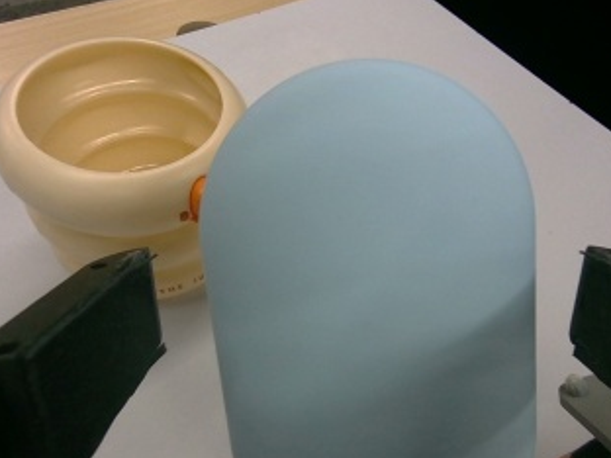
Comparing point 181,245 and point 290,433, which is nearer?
point 290,433

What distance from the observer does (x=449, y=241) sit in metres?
0.086

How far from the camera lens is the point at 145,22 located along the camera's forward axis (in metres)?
0.401

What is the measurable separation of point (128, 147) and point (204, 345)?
11.4cm

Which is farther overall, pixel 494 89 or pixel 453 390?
pixel 494 89

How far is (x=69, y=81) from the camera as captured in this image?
0.646 ft

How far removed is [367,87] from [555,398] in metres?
0.254

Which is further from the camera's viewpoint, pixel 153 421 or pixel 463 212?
pixel 153 421

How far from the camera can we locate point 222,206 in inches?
3.56

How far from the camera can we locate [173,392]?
21.4cm

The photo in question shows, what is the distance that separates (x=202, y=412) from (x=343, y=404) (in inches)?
5.73

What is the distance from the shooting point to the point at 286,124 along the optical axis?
0.278 ft

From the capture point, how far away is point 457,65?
1.375ft

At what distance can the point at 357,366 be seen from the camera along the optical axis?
3.47 inches

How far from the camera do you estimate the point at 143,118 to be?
0.749ft

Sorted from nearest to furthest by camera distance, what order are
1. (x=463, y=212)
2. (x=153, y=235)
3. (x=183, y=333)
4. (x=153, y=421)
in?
(x=463, y=212), (x=153, y=235), (x=153, y=421), (x=183, y=333)

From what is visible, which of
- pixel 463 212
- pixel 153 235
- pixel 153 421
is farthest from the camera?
pixel 153 421

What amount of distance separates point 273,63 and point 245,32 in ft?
0.160

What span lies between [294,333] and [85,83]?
17.6cm

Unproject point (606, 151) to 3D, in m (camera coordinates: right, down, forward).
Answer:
(0.286, -0.074, 0.385)

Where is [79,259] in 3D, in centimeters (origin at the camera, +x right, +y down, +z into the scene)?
(-9.9, 1.3, 19.2)

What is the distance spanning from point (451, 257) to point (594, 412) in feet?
0.241

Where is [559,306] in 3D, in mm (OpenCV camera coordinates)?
(177, 54, 285)
